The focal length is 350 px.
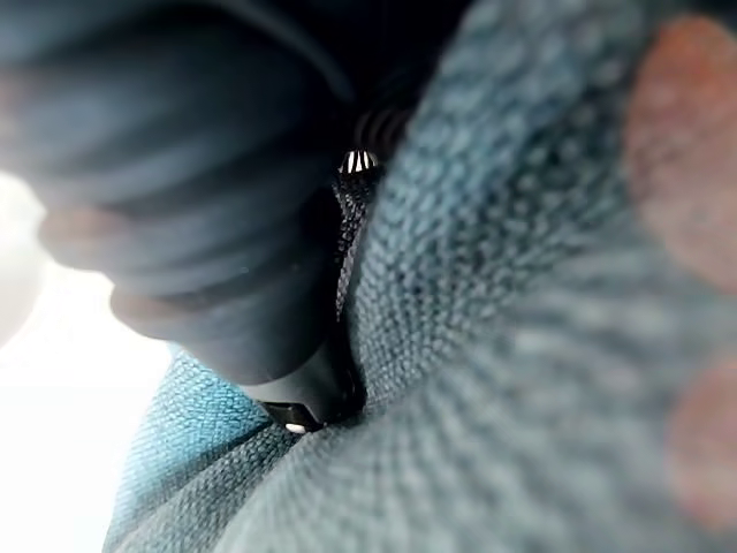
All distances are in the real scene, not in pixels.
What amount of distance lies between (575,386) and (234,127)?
54 mm

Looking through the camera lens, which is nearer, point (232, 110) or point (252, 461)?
point (232, 110)

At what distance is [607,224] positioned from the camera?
45 millimetres

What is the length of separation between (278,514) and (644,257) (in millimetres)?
80

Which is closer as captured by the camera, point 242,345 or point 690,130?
point 690,130

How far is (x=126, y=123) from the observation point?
0.133ft

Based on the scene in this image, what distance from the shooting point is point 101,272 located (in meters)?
0.055

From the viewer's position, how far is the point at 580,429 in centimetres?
4.1

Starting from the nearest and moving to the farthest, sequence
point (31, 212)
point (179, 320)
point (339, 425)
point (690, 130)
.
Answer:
point (690, 130) < point (179, 320) < point (339, 425) < point (31, 212)

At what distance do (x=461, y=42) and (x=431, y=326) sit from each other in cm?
4.4

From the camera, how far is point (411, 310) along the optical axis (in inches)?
2.58

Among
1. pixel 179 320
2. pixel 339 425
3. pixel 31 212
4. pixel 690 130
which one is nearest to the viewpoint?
pixel 690 130

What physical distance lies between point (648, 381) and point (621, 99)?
0.034m

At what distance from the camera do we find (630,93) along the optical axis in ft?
0.136

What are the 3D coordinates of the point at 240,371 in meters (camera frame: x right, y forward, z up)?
(-0.025, 0.073, -0.017)

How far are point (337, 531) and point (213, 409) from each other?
0.046 meters

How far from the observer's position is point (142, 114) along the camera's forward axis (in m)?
0.041

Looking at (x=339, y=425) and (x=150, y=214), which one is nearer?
(x=150, y=214)

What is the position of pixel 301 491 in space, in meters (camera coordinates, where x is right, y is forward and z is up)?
(-0.013, 0.074, -0.042)

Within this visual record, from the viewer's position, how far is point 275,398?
8.0 cm

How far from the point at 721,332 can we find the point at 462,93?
0.140ft

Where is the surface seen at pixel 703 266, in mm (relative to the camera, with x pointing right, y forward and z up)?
(37, 37, 3)

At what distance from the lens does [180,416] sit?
0.304 feet
